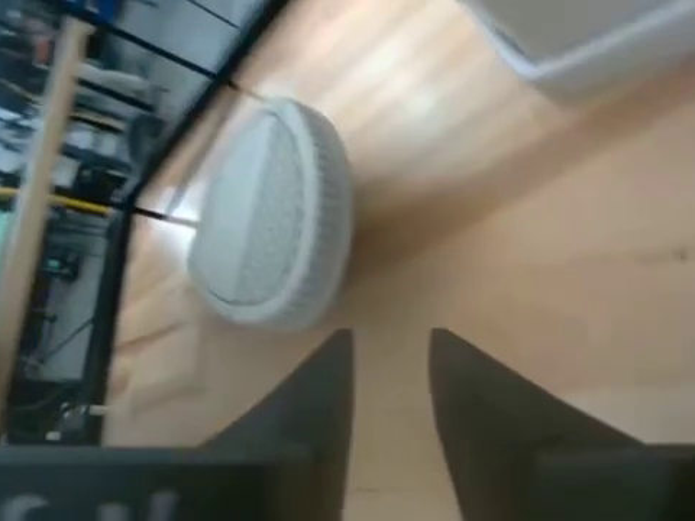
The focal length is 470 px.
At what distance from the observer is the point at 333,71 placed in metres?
0.32

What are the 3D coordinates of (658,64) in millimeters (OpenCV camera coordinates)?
(93, -59, 139)

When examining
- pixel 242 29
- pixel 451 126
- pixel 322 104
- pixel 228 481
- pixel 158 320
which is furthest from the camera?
pixel 158 320

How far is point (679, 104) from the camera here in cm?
14.1

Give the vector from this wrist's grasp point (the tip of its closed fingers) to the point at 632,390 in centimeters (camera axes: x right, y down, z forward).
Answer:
(7.1, 1.8, 2.5)

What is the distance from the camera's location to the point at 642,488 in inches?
1.63

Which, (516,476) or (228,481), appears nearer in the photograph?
(228,481)

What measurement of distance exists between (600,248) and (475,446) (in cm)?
10.0

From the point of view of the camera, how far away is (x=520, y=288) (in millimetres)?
170

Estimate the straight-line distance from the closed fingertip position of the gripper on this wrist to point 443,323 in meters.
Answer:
0.09

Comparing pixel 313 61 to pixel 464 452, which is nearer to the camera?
pixel 464 452

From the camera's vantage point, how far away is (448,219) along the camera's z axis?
20.5cm

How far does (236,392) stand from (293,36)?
0.933ft

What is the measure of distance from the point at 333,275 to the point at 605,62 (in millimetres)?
107

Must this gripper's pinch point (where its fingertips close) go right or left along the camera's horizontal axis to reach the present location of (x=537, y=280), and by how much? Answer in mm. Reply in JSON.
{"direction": "right", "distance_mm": 55}

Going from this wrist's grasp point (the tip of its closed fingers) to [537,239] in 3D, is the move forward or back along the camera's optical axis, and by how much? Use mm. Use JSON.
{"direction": "forward", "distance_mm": 59}

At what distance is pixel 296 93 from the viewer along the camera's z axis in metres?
0.36

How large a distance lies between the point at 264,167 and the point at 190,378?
265 millimetres

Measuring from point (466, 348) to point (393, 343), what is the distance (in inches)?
4.85

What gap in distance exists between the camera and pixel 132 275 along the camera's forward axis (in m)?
0.63

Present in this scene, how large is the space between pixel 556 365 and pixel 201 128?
475mm

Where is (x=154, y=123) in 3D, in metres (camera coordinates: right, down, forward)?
(-0.276, -0.195, 0.672)

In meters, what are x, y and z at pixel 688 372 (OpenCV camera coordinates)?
(0.092, 0.030, 0.124)

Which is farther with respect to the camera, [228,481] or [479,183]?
[479,183]

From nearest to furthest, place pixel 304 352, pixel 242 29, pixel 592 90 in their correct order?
pixel 592 90 → pixel 304 352 → pixel 242 29

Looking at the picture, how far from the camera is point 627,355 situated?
13.6cm

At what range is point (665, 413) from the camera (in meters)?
0.13
